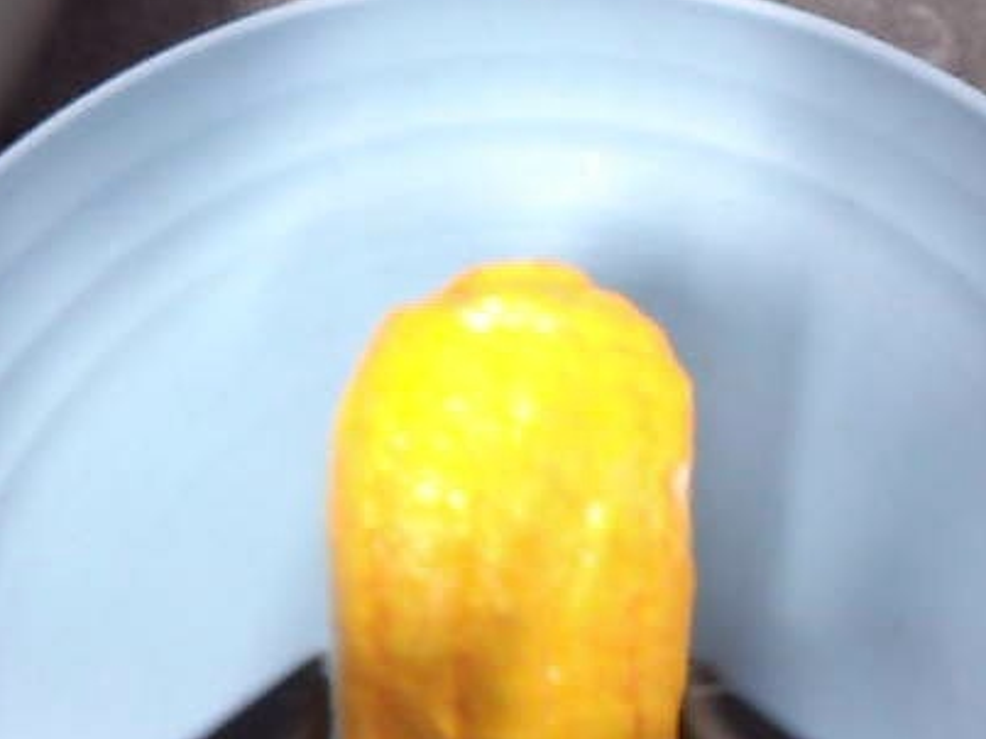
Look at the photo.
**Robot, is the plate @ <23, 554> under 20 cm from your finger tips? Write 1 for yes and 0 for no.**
1

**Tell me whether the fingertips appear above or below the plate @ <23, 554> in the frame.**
below

